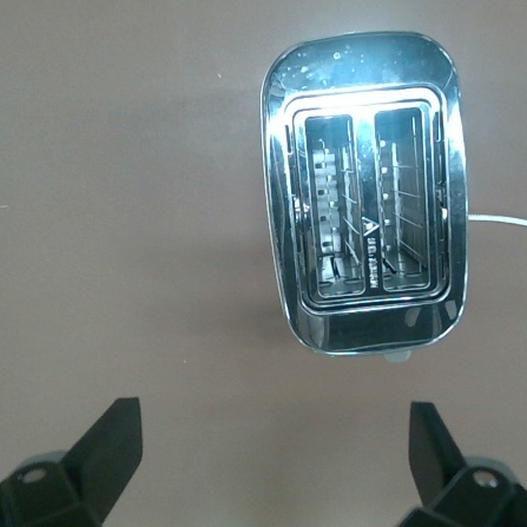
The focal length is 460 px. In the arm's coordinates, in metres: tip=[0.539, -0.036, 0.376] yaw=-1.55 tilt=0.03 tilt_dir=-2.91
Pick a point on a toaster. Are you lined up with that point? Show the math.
Toaster: at (364, 191)
Where the gripper would land: (291, 284)
Offset right in the image ≈ 0.058 m
Offset up in the image ≈ 0.072 m
Image right, in the arm's axes = (cos(yaw), sin(yaw)) = (cos(-1.55), sin(-1.55)) = (0.021, -1.000)
Image up, in the arm's axes = (-sin(yaw), cos(yaw)) = (1.000, 0.021)
Move = offset right * image right + offset up * image up = 0.058 * (0.021, -1.000) + 0.072 * (1.000, 0.021) = (0.073, -0.056) m
New position = tip + move = (0.539, -0.036) + (0.073, -0.056) = (0.612, -0.092) m
Distance to move = sqrt(0.073^2 + (-0.056)^2) = 0.092 m
Lined up (within 0.02 m)? 0.092 >= 0.02, so no
